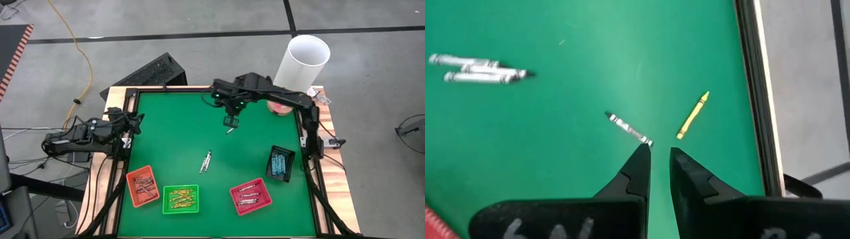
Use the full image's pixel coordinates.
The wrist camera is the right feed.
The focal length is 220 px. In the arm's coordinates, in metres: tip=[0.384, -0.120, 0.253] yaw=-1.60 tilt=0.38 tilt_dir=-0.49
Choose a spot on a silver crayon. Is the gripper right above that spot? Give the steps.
Silver crayon: at (629, 128)
Spot straight below the gripper: (621, 130)
Offset right in the image ~ 0.013 m
Offset up in the image ~ 0.001 m
Image right, in the arm's axes = (cos(yaw), sin(yaw)) = (cos(-1.60), sin(-1.60)) = (-0.029, -1.000)
Image up, in the arm's axes = (-sin(yaw), cos(yaw)) = (1.000, -0.029)
Move = offset right * image right + offset up * image up = 0.013 * (-0.029, -1.000) + 0.001 * (1.000, -0.029) = (0.001, -0.013) m
New position = tip + move = (0.384, -0.120) + (0.001, -0.013) = (0.385, -0.133) m
Length of the move = sqrt(0.001**2 + (-0.013)**2) = 0.013 m
Lined up (within 0.02 m)? 0.013 < 0.02, so yes
